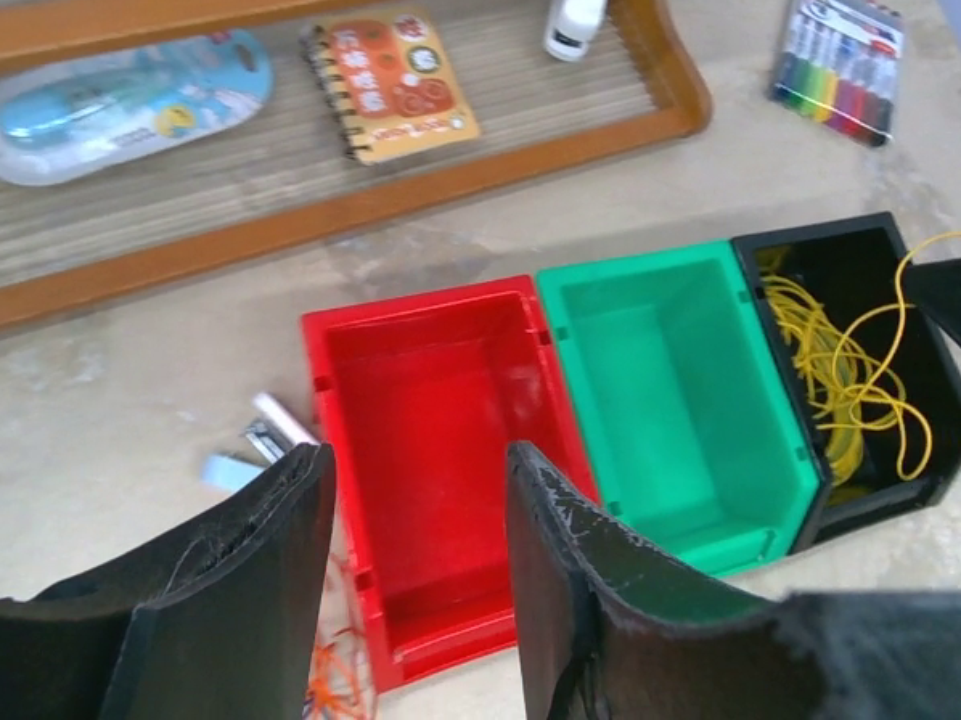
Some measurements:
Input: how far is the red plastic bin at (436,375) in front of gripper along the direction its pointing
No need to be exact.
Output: about 0.18m
